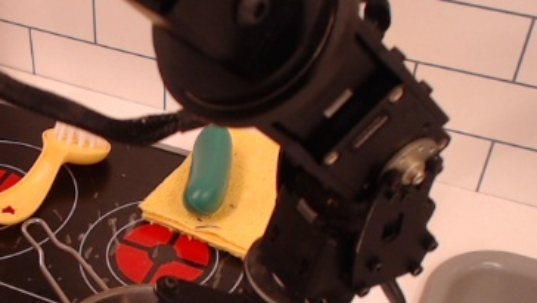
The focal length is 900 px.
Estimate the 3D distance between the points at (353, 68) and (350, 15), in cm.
3.2
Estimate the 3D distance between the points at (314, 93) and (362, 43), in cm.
3.3
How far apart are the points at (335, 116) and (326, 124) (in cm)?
0.3
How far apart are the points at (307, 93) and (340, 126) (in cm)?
4.3
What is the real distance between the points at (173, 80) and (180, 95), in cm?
0.5
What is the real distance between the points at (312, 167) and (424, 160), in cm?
4.6
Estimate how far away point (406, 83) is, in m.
0.230
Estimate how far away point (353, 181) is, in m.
0.252
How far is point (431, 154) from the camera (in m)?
0.263
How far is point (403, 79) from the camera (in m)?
0.228
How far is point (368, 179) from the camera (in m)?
0.254
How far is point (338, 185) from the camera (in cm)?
25.0
